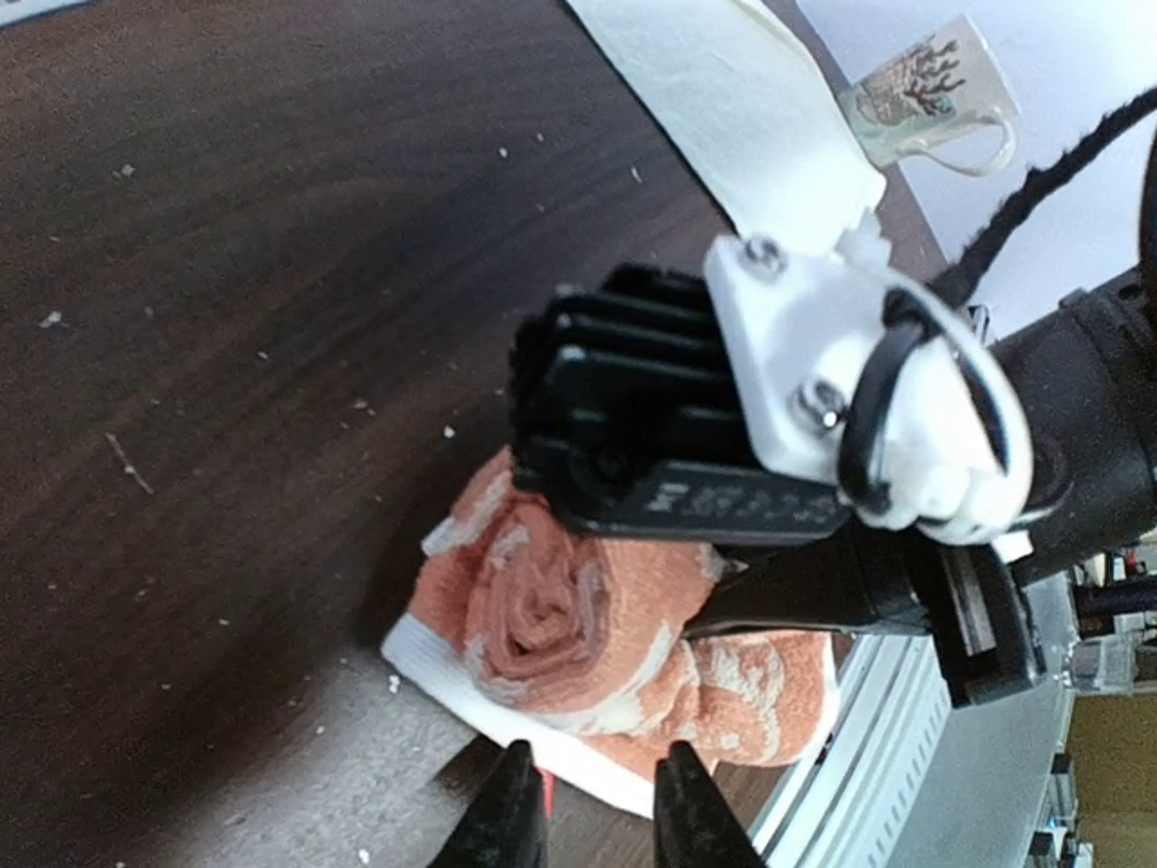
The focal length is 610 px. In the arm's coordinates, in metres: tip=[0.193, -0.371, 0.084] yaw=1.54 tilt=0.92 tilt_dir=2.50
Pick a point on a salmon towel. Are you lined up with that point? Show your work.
Salmon towel: at (539, 632)
Going straight down, the gripper lands at: (431, 709)
Gap right in the image ≈ 0.005 m
Gap up in the image ≈ 0.023 m
Image right, in the arm's axes = (cos(yaw), sin(yaw)) = (cos(1.54), sin(1.54)) = (0.031, 1.000)
Image up, in the arm's axes = (-sin(yaw), cos(yaw)) = (-1.000, 0.031)
Move = gap right × image right + gap up × image up = 0.005 × (0.031, 1.000) + 0.023 × (-1.000, 0.031) = (-0.023, 0.006) m
New position = tip + move = (0.193, -0.371) + (-0.023, 0.006) = (0.170, -0.365) m
Distance to move = √((-0.023)² + 0.006²) = 0.024 m
Lined up (within 0.02 m)? 0.024 ≥ 0.02, so no
